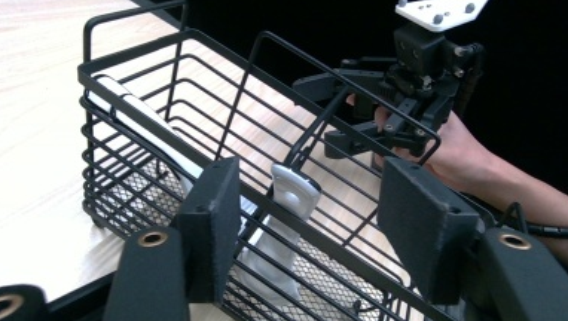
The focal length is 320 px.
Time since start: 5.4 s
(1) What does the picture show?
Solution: A black wire basket with white objects inside stands on a light wooden surface, with dark gripper jaws in front and a person's hand with another black device behind it.
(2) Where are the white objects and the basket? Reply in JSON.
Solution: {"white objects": "in the black wire basket", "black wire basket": "on the light wooden surface"}
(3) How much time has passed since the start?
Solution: 5.4 s
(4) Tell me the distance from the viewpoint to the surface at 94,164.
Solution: around 17.2 centimeters
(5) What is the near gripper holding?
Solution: Nothing clearly; its jaws are open
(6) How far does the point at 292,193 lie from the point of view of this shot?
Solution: around 11.1 centimeters
